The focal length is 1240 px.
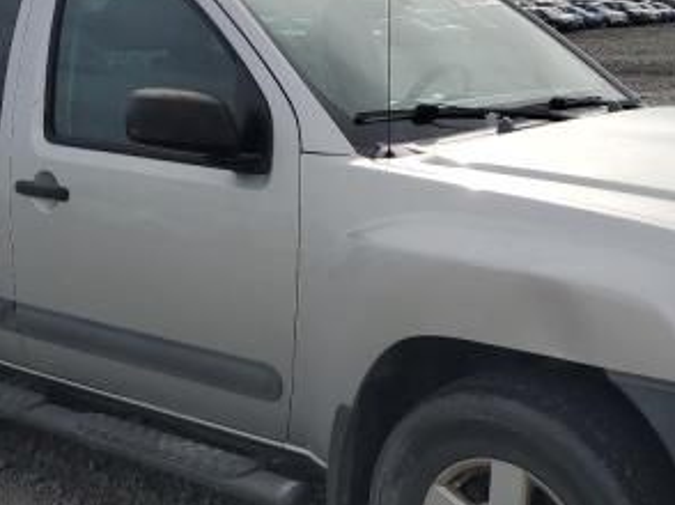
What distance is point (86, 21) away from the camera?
159 inches

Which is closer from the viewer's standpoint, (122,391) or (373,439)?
(373,439)

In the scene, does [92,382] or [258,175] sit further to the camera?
[92,382]

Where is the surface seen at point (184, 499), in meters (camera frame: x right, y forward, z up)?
(-0.54, 4.43, -0.88)

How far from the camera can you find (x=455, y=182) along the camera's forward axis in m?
3.07

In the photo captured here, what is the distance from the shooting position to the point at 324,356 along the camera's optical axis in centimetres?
332

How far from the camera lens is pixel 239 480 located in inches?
138

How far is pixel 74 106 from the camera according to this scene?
4.00 meters

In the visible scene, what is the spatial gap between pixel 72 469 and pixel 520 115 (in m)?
2.23

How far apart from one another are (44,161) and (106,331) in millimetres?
578

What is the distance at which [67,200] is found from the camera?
12.8 feet

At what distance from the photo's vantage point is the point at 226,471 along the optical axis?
11.6 ft

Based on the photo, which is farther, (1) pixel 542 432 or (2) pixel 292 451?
(2) pixel 292 451

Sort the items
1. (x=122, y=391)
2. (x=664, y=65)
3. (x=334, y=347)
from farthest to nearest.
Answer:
(x=664, y=65) → (x=122, y=391) → (x=334, y=347)

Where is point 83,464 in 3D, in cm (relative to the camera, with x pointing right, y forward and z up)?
(-97, 478, -81)

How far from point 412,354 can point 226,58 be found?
104cm

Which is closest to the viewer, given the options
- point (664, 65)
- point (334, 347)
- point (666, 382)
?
point (666, 382)

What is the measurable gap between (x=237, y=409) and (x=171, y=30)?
1.15m

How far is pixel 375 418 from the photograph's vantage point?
3.34 meters

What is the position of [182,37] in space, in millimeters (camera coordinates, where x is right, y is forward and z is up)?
(-458, 3738, 635)

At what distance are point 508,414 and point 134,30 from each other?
1.78m

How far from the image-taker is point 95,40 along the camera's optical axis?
157 inches

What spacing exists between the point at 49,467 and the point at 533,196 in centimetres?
261
